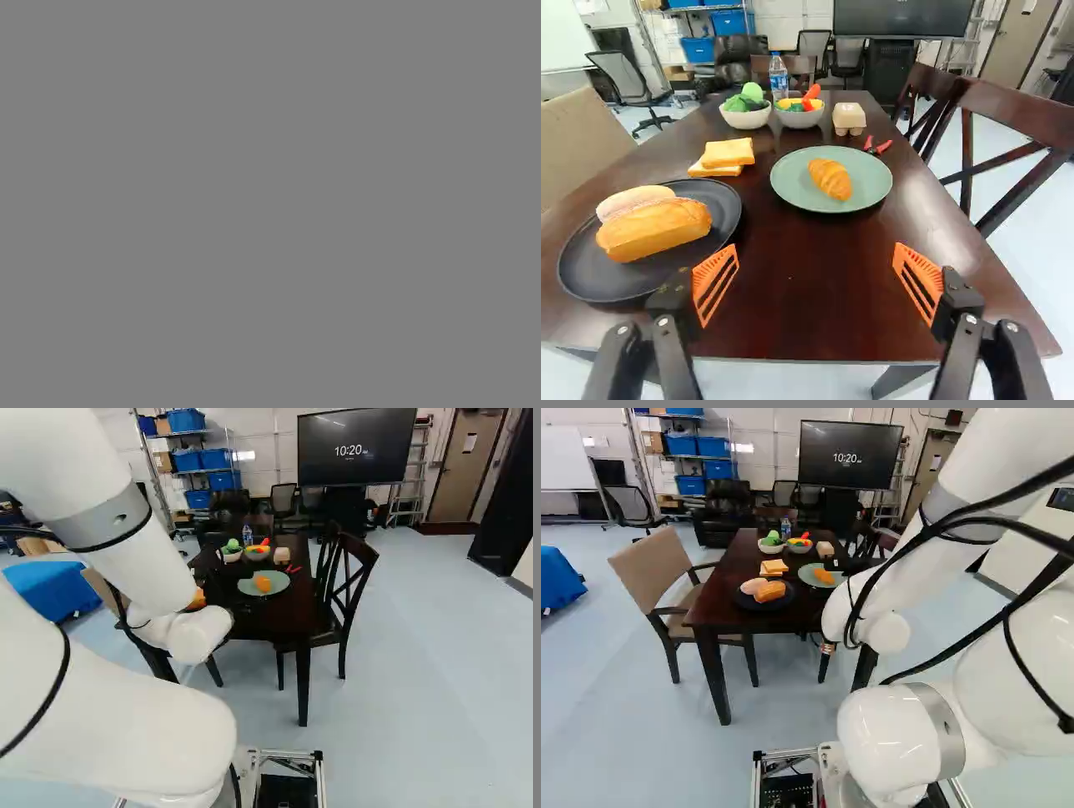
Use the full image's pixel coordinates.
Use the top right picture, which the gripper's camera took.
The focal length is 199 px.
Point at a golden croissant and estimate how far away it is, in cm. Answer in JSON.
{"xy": [830, 177], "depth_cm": 38.1}
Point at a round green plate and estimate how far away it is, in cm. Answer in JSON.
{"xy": [786, 179], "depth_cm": 42.9}
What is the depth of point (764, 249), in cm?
30.1
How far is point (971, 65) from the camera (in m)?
3.524
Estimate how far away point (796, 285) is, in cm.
25.7
